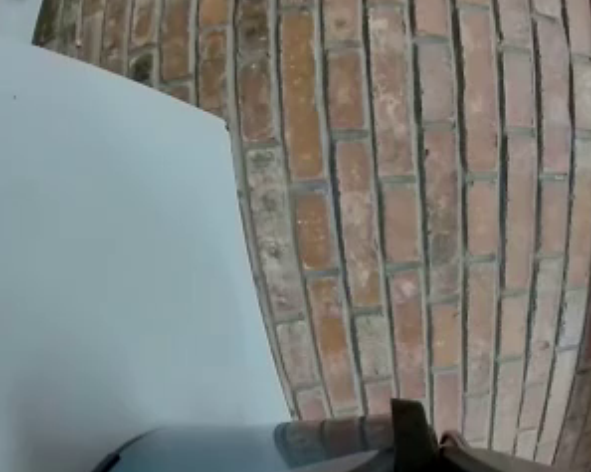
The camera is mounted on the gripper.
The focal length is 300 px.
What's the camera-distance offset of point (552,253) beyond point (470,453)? About 263 millimetres further away.
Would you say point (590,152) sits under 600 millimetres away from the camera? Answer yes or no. Yes.
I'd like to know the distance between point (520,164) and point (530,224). approx 87 millimetres
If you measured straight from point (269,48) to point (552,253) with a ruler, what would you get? Close to 488 millimetres.
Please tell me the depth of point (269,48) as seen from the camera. Looks like 397 millimetres.
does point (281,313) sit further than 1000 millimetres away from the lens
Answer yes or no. No.
